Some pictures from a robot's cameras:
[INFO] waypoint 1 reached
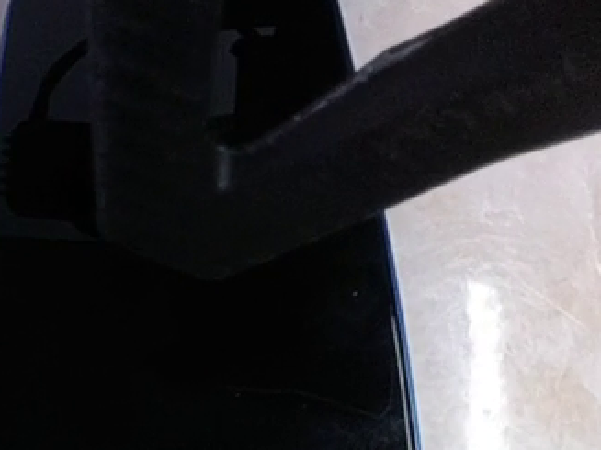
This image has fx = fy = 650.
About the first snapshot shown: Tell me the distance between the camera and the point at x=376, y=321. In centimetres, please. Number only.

10.6

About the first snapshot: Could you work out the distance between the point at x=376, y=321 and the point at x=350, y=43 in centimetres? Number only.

6.4

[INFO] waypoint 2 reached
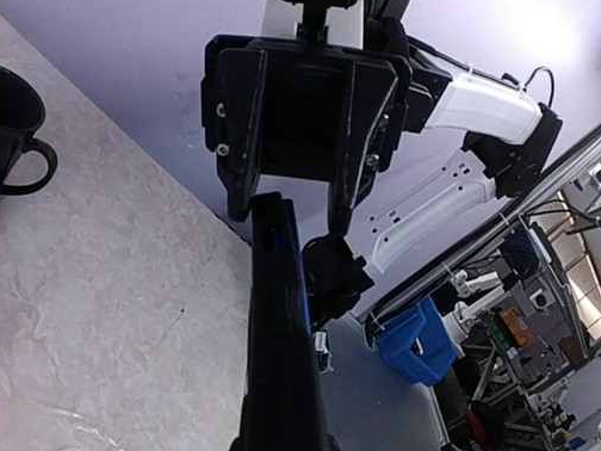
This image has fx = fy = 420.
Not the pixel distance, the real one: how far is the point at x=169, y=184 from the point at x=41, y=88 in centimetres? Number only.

23.3

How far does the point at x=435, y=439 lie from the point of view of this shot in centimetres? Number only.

74.8

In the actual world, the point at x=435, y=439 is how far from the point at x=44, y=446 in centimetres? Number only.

75.4

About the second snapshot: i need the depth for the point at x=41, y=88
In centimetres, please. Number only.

46.9

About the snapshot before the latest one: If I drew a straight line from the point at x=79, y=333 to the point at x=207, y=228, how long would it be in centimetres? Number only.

4.7

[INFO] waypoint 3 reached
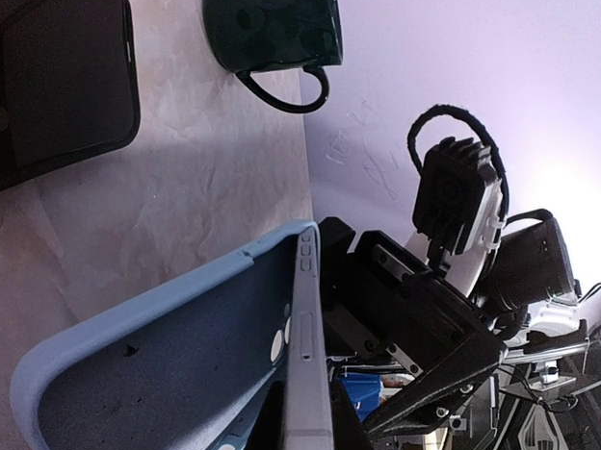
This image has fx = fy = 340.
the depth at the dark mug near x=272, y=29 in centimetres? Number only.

19.3

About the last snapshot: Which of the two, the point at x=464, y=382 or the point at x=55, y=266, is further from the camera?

point at x=464, y=382

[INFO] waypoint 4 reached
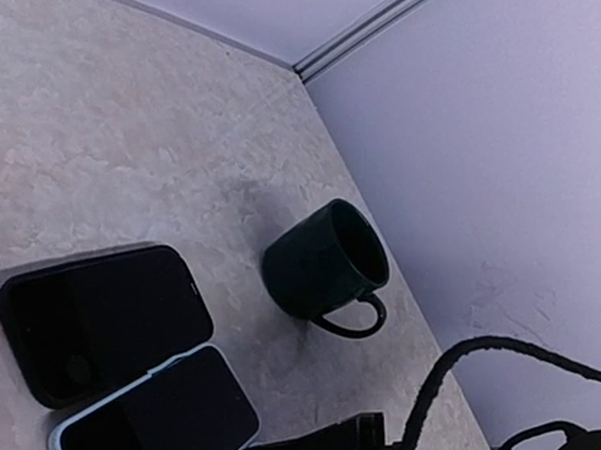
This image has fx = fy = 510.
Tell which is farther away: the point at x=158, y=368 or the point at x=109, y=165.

point at x=109, y=165

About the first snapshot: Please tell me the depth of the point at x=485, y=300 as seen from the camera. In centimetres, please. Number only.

11.9

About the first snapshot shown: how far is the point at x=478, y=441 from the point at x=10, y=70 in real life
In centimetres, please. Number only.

11.2

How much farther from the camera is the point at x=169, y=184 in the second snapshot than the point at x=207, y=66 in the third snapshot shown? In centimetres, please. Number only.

38.8

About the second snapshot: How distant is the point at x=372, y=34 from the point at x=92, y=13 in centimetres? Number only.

54.6

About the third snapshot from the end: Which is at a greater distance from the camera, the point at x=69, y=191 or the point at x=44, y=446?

point at x=69, y=191

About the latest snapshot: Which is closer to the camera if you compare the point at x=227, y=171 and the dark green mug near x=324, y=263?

dark green mug near x=324, y=263

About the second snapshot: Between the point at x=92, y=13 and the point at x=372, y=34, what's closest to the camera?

point at x=372, y=34

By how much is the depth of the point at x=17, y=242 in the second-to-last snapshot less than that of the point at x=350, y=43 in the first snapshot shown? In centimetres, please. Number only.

6.2

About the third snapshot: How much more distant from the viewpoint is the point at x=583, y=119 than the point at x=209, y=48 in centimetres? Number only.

28.1

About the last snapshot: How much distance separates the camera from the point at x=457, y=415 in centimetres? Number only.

64.4

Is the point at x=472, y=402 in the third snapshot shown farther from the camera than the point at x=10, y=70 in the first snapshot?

yes

